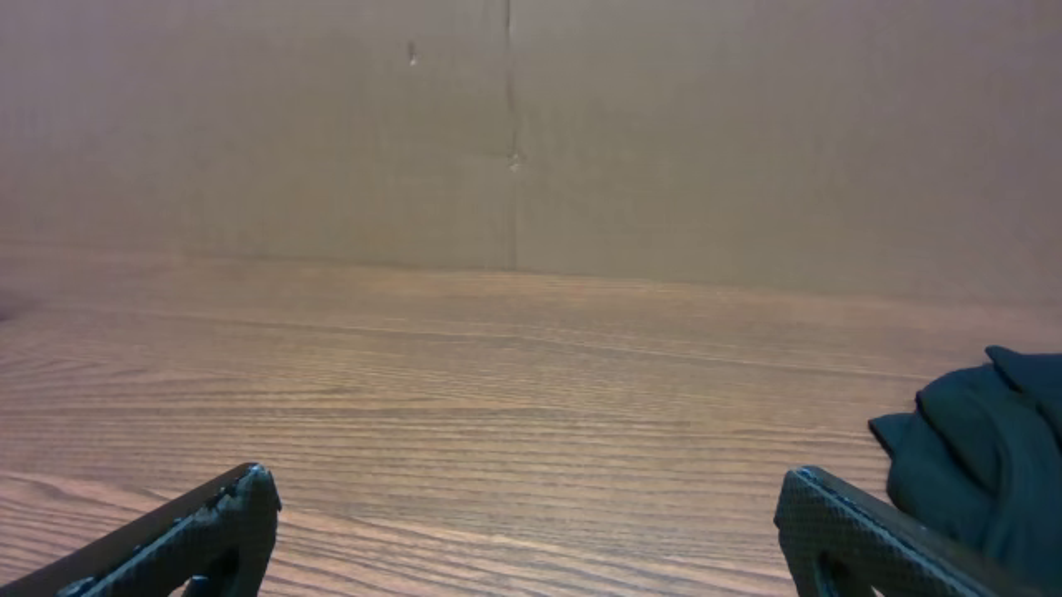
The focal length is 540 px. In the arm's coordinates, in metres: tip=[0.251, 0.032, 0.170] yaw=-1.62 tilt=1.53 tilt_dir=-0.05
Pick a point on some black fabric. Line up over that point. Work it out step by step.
Black fabric: at (974, 473)
Spot straight below the gripper: below the picture
Gap right in the picture ~ 0.264 m
Gap up in the picture ~ 0.166 m
Picture right, in the arm's axes = (cos(yaw), sin(yaw)) = (cos(-1.62), sin(-1.62)) = (-0.049, -0.999)
Picture up, in the arm's axes = (-sin(yaw), cos(yaw)) = (0.999, -0.049)
Move = gap right * picture right + gap up * picture up = 0.264 * (-0.049, -0.999) + 0.166 * (0.999, -0.049) = (0.153, -0.272) m
Target = tip + move = (0.251, 0.032) + (0.153, -0.272) = (0.404, -0.240) m
Length of the move = sqrt(0.153**2 + (-0.272)**2) = 0.312 m
Lined up before moving (within 0.02 m)? 0.312 >= 0.02, so no
